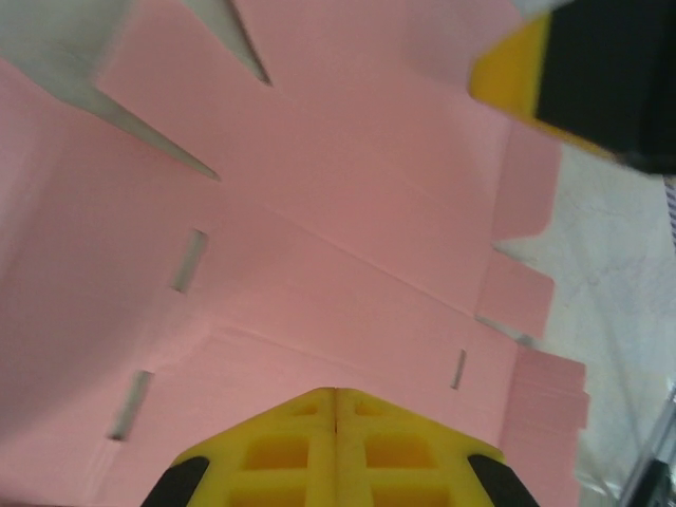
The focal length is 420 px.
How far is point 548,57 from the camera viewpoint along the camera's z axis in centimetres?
13.6

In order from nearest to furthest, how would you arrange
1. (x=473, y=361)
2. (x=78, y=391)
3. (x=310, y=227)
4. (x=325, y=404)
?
(x=325, y=404), (x=78, y=391), (x=310, y=227), (x=473, y=361)

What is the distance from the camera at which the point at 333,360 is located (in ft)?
0.538

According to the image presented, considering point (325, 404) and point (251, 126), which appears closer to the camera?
point (325, 404)

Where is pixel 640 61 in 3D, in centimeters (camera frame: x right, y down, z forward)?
(9.3, -5.8, 12.3)

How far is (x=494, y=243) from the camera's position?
0.755 feet

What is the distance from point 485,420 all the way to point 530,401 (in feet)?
0.151

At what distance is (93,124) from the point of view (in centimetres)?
11.6

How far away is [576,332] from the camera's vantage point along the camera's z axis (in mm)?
288

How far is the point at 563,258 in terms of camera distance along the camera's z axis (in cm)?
27.8

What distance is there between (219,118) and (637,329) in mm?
392

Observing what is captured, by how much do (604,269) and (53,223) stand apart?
353 mm

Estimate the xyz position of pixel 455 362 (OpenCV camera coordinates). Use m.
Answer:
(0.063, 0.054, 0.209)

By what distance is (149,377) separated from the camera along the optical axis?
0.124m

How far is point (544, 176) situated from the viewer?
0.810ft

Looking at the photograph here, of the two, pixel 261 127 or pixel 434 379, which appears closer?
pixel 261 127

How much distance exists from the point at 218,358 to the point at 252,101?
0.291 ft
